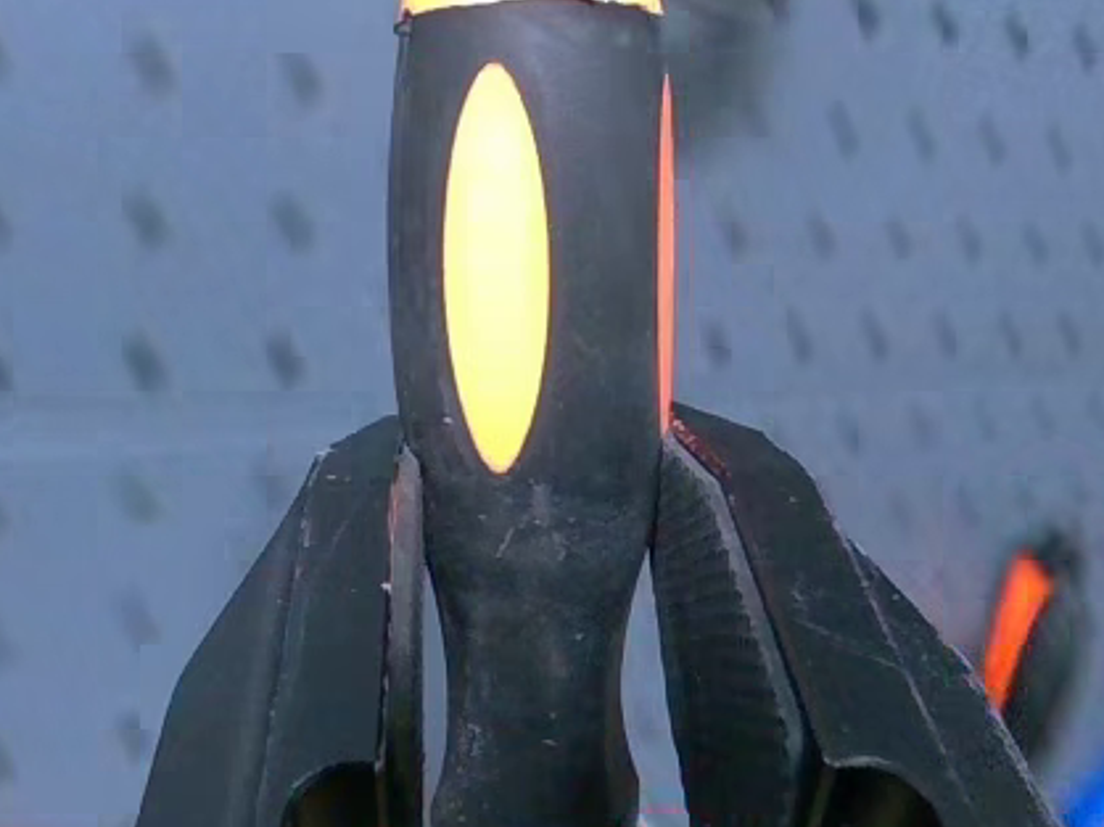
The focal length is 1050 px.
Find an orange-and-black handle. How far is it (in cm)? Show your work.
Position in the image: (532, 231)
Endpoints: (400, 396), (666, 396)
Size in the image = 666 - 400 = 266 px
Real size ~ 2.3 cm
Depth = focal length * real size / size in the image = 1050 * 2.3 / 266 = 9.1 cm
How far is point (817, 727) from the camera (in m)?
0.061
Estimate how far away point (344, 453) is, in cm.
9.0
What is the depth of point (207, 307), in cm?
18.4
